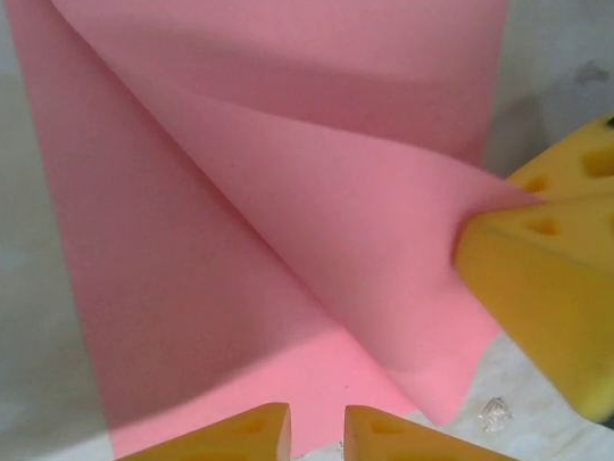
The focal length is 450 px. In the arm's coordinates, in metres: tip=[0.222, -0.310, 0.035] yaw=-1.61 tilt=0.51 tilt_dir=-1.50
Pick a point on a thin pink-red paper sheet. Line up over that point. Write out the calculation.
Thin pink-red paper sheet: pixel (263, 195)
Going straight down, the gripper lands at: (278, 373)
Offset right in the picture ≈ -0.005 m
Offset up in the picture ≈ 0.047 m
Picture right, in the arm's axes = (cos(yaw), sin(yaw)) = (cos(-1.61), sin(-1.61)) = (-0.039, -0.999)
Picture up, in the arm's axes = (-sin(yaw), cos(yaw)) = (0.999, -0.039)
Move = offset right · picture right + offset up · picture up = -0.005 · (-0.039, -0.999) + 0.047 · (0.999, -0.039) = (0.047, 0.003) m
Target = tip + move = (0.222, -0.310) + (0.047, 0.003) = (0.269, -0.307) m
Distance to move = √(0.047² + 0.003²) = 0.047 m
Lined up already (within 0.02 m)? 0.047 ≥ 0.02, so no
